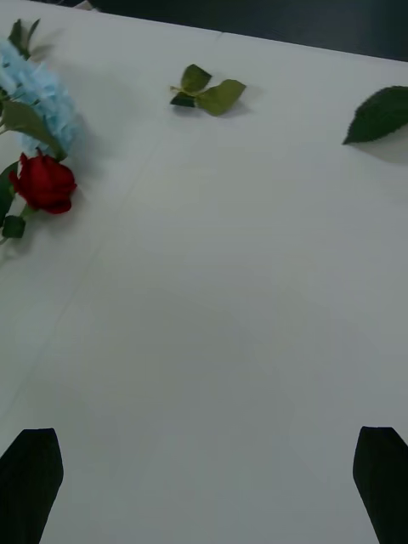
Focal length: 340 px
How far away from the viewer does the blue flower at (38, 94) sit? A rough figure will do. The depth is 41 cm.
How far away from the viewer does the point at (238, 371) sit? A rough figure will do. The depth is 34 cm.
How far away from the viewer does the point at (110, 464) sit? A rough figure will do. The depth is 36 cm.
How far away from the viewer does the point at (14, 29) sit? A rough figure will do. The depth is 58 cm.
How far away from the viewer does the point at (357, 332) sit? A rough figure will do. The depth is 32 cm.
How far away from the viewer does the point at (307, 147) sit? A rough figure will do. The depth is 38 cm.
